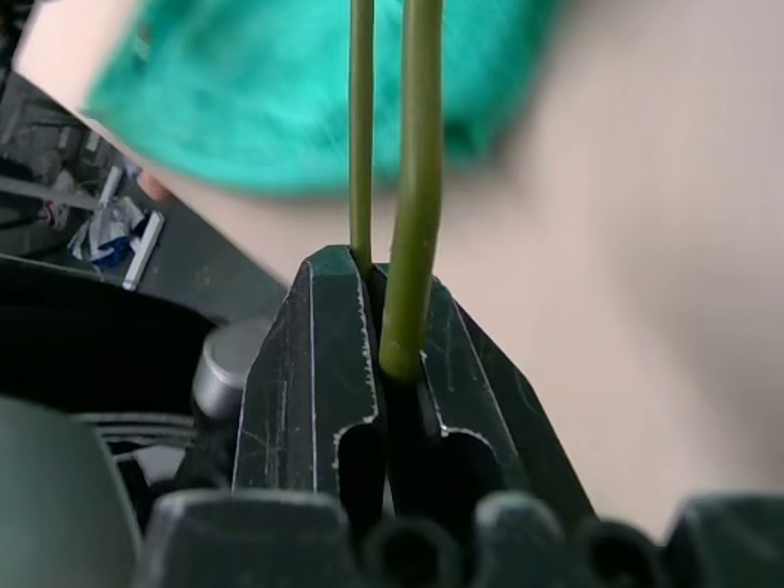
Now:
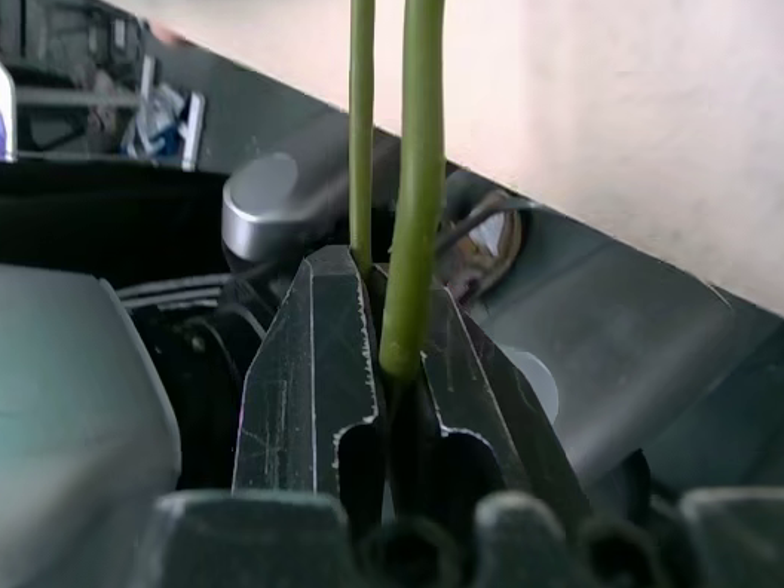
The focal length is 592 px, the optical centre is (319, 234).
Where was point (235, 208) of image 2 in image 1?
[211, 367]
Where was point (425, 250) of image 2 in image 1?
on the gripper
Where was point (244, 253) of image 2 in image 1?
[214, 413]
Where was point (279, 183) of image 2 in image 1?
[259, 351]
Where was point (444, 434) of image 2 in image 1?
on the gripper
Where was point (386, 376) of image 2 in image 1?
on the gripper
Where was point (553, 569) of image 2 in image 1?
on the gripper
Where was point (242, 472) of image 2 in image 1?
on the gripper
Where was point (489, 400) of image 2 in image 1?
on the gripper
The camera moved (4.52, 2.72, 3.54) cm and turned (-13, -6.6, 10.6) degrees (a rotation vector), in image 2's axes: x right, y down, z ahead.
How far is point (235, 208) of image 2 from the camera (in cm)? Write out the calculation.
Match in image 1: (211, 367)
Lens distortion: small
With the camera's turn undone = (211, 367) rotated by (13, 6.6, -10.6) degrees = (295, 241)
Shift in x = 295 − 235 = 60 px
Pixels from centre = 295 − 319 = -24 px
Depth = (focal length × move right − pixels from centre × move ahead) / shift = (592 × 4.52 − (-24) × 3.54) / 60 = (2675.84 − (-84.96)) / 60 = 2760.8 / 60 = 46.0 cm
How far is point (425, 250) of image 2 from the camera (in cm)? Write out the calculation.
Match in image 1: it moves with the camera, so can't triangulate
Depth by eye ≈ 6.1 cm
